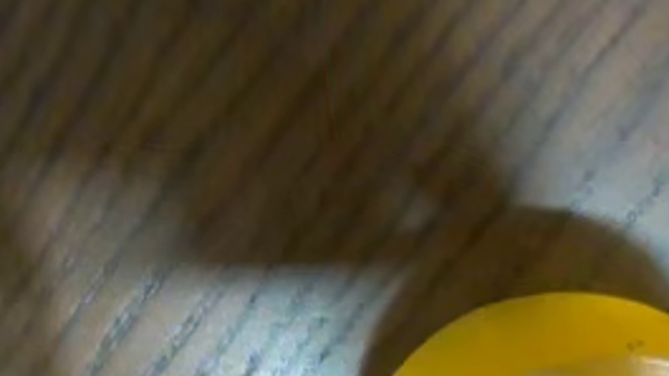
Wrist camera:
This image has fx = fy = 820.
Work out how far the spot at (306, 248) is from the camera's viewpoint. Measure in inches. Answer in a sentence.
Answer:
The camera is separated from the spot at (306, 248) by 4.1 inches.
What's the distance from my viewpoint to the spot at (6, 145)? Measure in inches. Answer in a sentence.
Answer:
Seen from the camera, the spot at (6, 145) lies at a depth of 3.9 inches.
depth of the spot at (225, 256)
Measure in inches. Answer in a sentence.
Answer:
In this image, the depth of the spot at (225, 256) is roughly 4.1 inches.
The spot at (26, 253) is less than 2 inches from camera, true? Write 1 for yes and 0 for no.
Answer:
0
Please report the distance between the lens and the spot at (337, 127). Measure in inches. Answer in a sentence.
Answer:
From the viewpoint of this photo, the spot at (337, 127) is 4.0 inches away.
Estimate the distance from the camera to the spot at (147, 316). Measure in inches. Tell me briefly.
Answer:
The spot at (147, 316) is at a depth of 4.2 inches.
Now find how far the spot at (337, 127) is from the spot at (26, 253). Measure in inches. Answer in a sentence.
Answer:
The distance of the spot at (26, 253) from the spot at (337, 127) is about 1.7 inches.
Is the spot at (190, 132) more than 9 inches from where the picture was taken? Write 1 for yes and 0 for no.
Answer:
0
